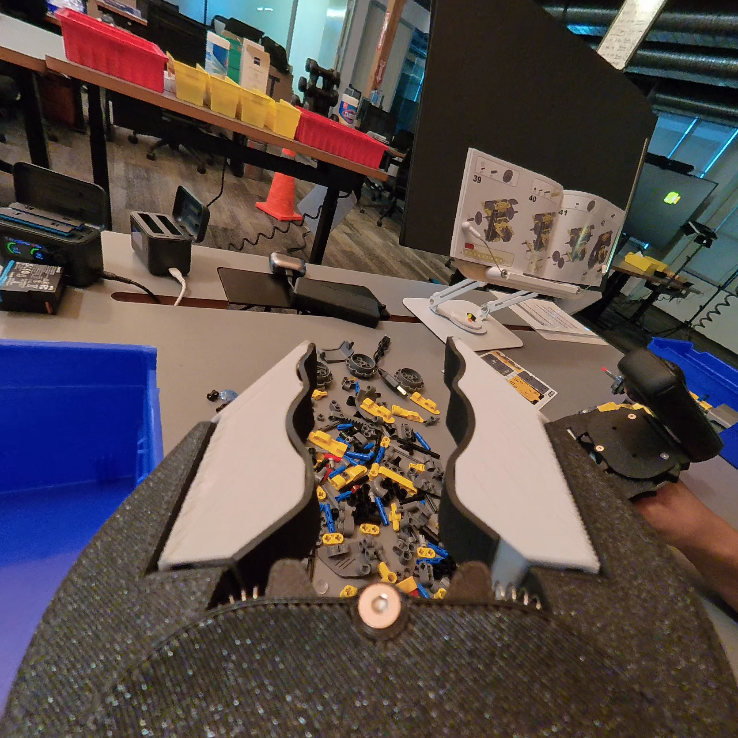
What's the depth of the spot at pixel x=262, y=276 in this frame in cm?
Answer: around 55.1 centimeters
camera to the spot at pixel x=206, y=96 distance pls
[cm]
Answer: around 136.3 centimeters
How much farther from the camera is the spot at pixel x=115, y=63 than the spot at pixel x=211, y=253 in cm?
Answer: around 63.9 centimeters
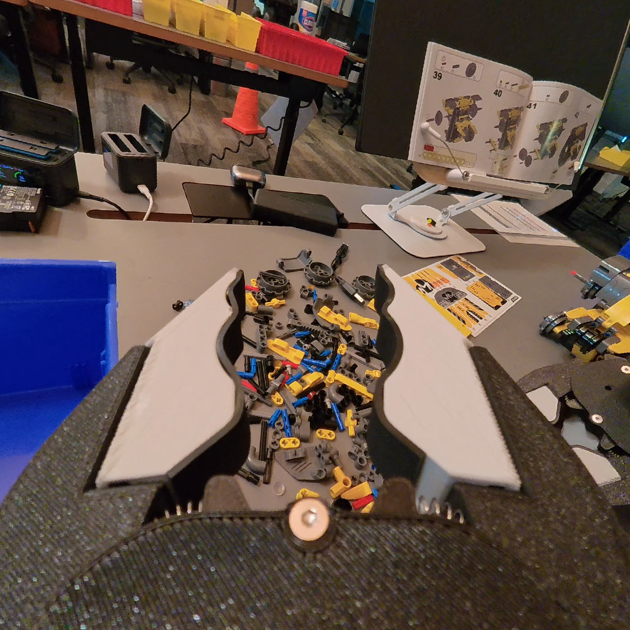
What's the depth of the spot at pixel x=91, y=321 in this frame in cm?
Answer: around 21.2 centimeters
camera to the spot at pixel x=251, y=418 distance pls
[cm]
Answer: around 25.9 centimeters
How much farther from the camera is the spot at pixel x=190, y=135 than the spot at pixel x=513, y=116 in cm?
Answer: around 211.6 centimeters
